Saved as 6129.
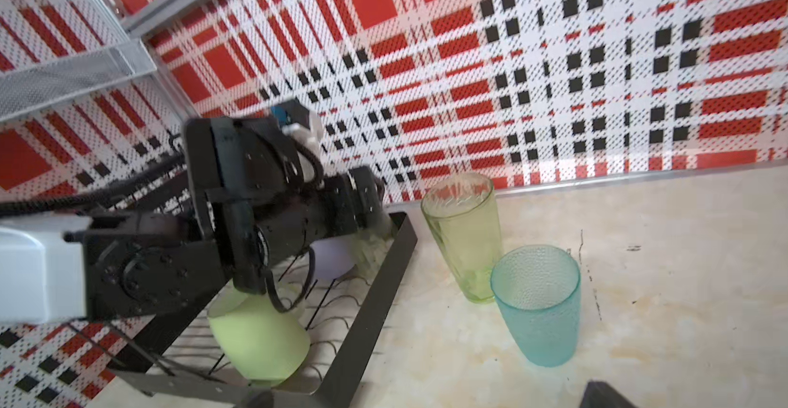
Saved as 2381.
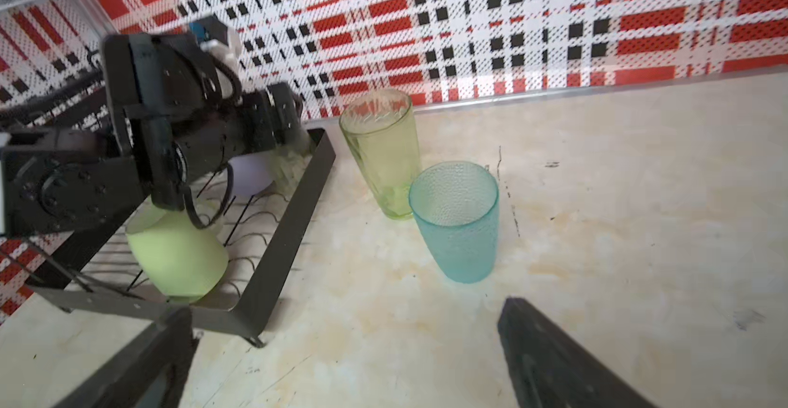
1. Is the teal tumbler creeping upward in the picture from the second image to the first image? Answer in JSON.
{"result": "no"}
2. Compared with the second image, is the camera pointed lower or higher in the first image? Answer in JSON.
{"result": "higher"}
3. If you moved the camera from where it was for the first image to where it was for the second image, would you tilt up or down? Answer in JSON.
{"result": "down"}
